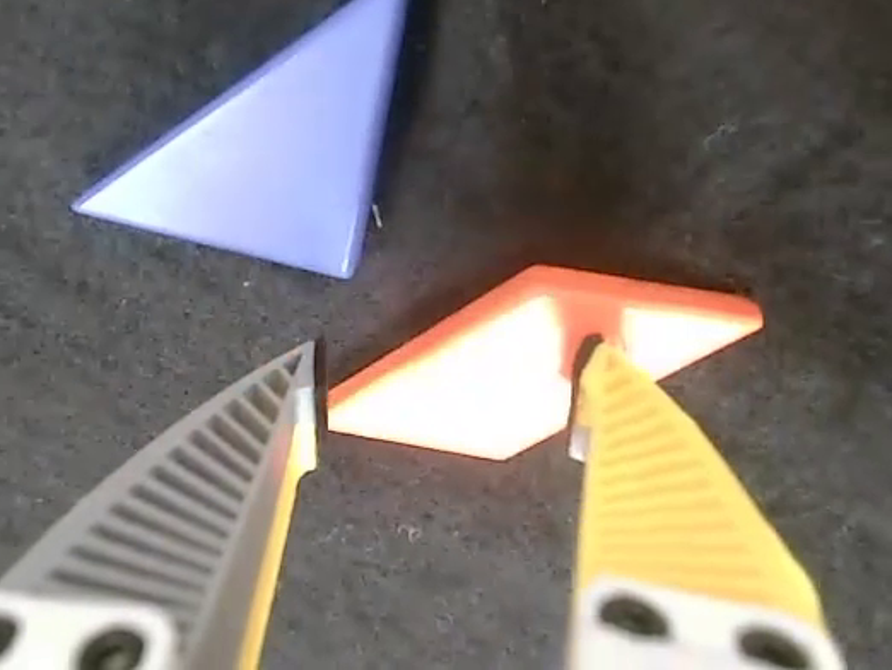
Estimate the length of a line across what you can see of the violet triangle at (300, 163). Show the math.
Real span ≈ 3.4 cm
Endpoints: (241, 81), (363, 250)
Span in the image = √((363 - 241)² + (250 - 81)²) = 208 px
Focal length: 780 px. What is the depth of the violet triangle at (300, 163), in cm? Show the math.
Distance = focal length · real span / span in the image = 780 · 3.4 / 208 = 12.8 cm
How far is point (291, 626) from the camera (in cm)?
17.6
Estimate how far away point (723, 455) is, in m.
0.134
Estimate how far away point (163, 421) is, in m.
0.161
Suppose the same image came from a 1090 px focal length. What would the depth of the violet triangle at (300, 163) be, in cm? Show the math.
Distance = focal length · real span / span in the image = 1090 · 3.4 / 208 = 17.8 cm
